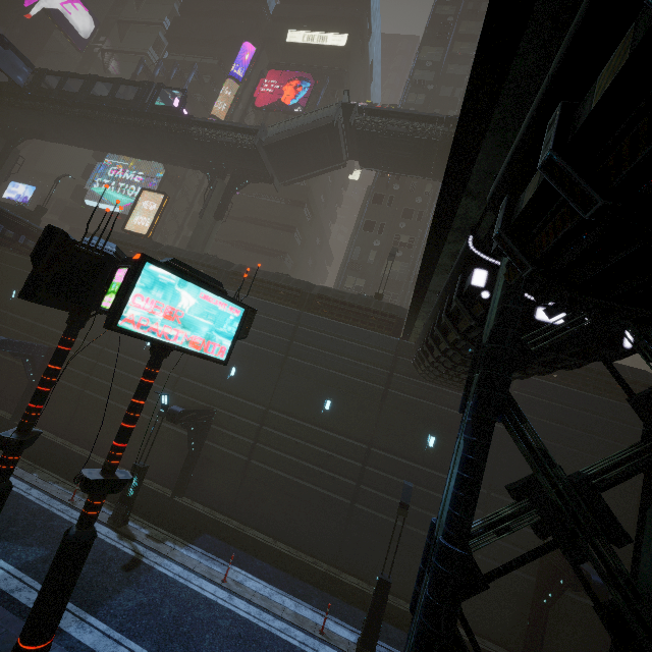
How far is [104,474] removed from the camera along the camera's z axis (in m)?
6.55

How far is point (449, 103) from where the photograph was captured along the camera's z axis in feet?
113

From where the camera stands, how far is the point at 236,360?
19.6m

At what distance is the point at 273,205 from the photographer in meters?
34.3

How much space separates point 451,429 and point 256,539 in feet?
36.9

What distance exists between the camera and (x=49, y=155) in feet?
159

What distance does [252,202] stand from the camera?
34875 mm

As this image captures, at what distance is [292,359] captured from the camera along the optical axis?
741 inches

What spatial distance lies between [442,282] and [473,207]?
379cm

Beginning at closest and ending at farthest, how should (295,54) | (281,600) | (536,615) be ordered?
(281,600)
(536,615)
(295,54)

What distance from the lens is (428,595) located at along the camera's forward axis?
13.7 feet

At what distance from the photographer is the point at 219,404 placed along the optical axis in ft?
62.0

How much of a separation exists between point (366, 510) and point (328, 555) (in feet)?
9.61

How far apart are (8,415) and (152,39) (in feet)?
197

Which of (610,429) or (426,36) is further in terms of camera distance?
(426,36)

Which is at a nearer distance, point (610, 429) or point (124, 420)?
point (124, 420)

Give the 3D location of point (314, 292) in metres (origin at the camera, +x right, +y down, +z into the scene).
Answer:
(-0.73, -2.06, 20.31)

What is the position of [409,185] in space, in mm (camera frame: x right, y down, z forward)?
(8381, -14139, 32906)

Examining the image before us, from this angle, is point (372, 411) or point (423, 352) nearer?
point (423, 352)

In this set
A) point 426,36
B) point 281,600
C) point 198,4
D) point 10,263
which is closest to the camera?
point 281,600

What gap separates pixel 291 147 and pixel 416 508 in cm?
2541

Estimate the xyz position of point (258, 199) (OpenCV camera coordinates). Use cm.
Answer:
(-723, -1354, 3481)

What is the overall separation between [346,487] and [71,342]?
45.7 feet
